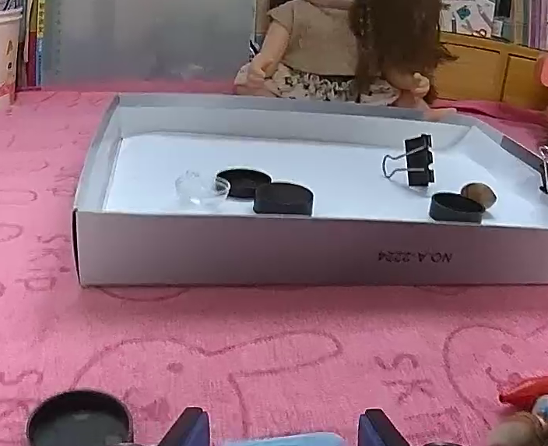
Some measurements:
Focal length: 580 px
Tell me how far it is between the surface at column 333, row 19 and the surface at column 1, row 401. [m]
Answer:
0.48
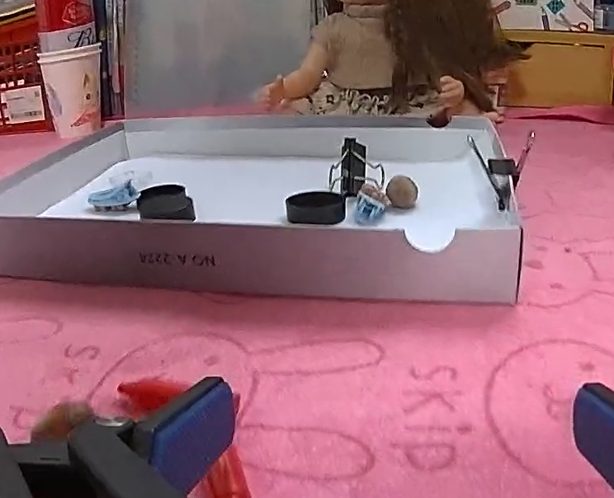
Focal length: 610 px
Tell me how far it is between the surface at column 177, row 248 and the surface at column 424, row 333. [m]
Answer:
0.11
